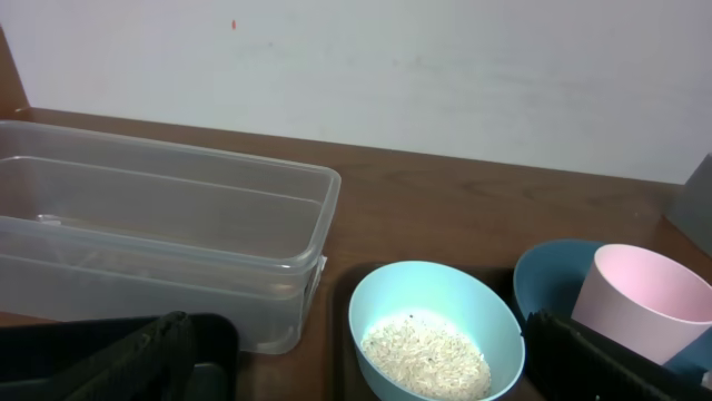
Input: Please report the distance between the lens and pixel (x=512, y=55).
Output: approximately 53.5 centimetres
Input: So how far away from us is pixel (x=187, y=204) in this picture?
Output: approximately 34.6 centimetres
Input: How far is pixel (x=408, y=68) from me, looking through this camera?
Output: approximately 55.0 centimetres
